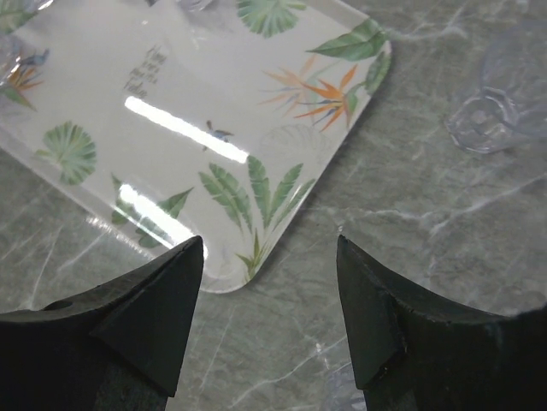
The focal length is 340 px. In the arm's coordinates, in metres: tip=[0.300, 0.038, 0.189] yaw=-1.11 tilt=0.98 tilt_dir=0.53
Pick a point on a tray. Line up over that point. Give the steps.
Tray: at (185, 124)
Going straight down, the gripper lands at: (297, 241)
Error right in the image ~ -0.113 m
Error up in the image ~ 0.119 m
Image right, in the arm's axes = (cos(yaw), sin(yaw)) = (cos(-1.11), sin(-1.11)) = (0.445, -0.896)
Image up, in the arm's axes = (-sin(yaw), cos(yaw)) = (0.896, 0.445)
Move = error right * image right + error up * image up = -0.113 * (0.445, -0.896) + 0.119 * (0.896, 0.445) = (0.056, 0.154) m
Target = tip + move = (0.300, 0.038) + (0.056, 0.154) = (0.356, 0.192) m
Length of the move = sqrt(0.056**2 + 0.154**2) = 0.164 m
Already lined up (within 0.02 m)? 0.164 >= 0.02, so no
